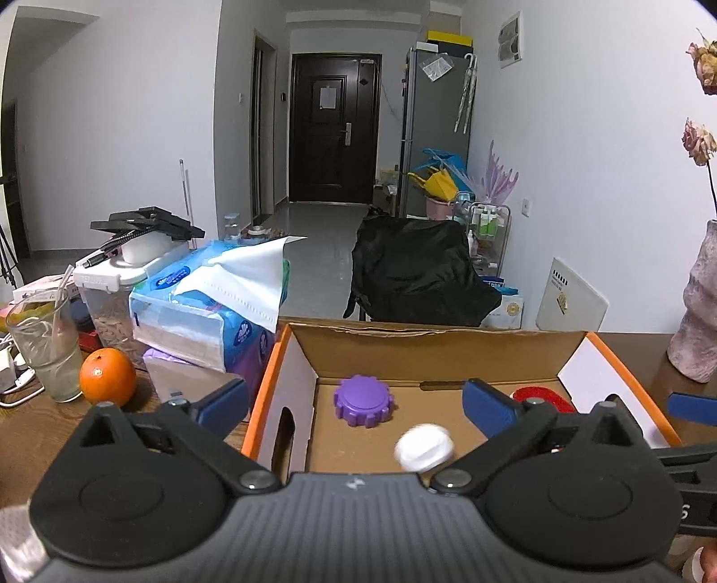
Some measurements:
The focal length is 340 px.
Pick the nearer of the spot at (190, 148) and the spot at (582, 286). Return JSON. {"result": "spot at (582, 286)"}
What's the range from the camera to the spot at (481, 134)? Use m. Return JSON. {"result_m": 2.19}
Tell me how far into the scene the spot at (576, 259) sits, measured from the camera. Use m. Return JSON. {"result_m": 1.11}
